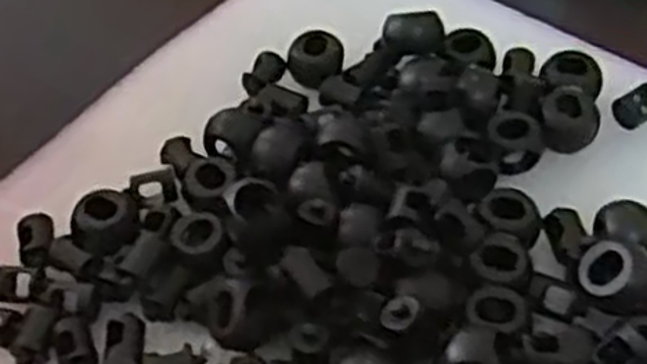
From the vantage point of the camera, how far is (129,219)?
274 mm

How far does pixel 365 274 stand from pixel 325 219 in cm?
2.1

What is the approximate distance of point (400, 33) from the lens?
29.8cm

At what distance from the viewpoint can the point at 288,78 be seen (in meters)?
0.313

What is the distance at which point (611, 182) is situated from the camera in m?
0.282

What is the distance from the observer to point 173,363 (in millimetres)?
246

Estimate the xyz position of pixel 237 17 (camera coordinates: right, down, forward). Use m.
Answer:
(-0.029, -0.054, 0.334)

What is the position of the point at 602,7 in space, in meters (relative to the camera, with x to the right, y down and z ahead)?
(0.098, -0.062, 0.359)

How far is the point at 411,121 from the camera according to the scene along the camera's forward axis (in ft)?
0.914

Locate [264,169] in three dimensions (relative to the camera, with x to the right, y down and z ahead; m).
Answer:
(-0.016, -0.003, 0.275)

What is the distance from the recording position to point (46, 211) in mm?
281

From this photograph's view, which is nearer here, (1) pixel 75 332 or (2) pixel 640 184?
(1) pixel 75 332

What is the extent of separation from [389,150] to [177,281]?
66mm

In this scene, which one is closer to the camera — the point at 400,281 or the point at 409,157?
the point at 400,281

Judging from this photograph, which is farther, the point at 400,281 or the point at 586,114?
the point at 586,114

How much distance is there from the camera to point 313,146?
0.278 meters

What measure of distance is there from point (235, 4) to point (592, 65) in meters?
0.119

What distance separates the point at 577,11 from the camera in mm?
360

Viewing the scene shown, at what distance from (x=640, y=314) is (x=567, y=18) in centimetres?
15.0

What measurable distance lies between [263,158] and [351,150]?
0.024 metres
